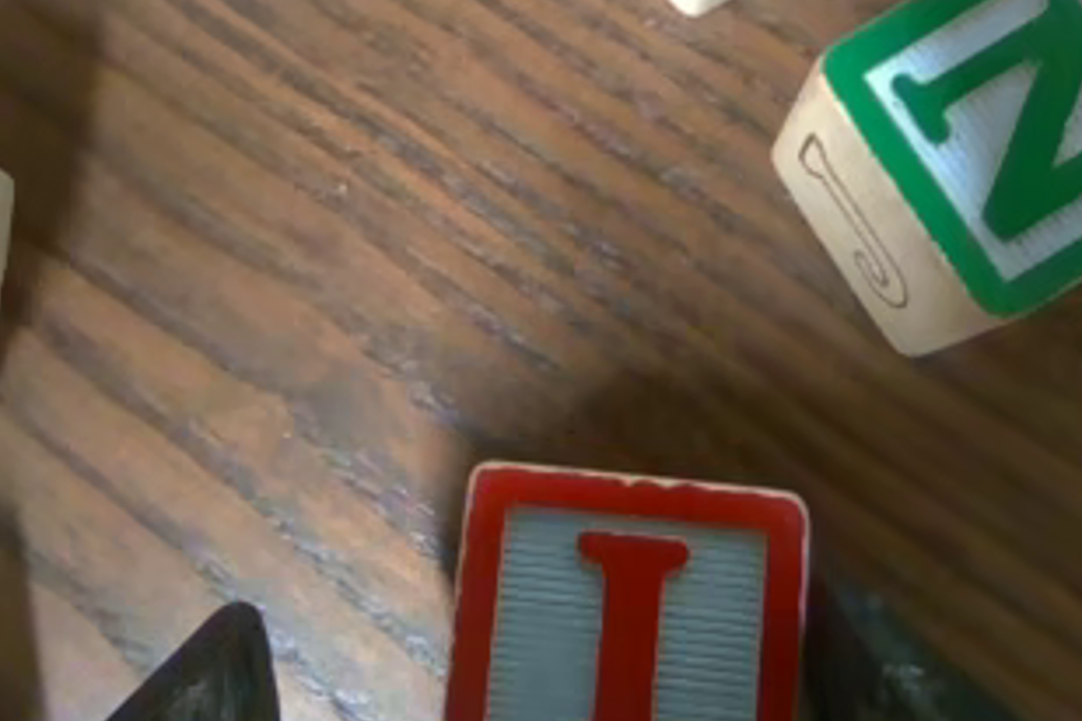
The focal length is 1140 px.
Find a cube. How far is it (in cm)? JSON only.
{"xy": [632, 579], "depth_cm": 9.7}
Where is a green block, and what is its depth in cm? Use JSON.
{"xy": [1045, 113], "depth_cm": 10.1}
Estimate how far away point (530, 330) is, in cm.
13.2
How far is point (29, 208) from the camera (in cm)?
14.0
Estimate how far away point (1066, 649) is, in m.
0.12
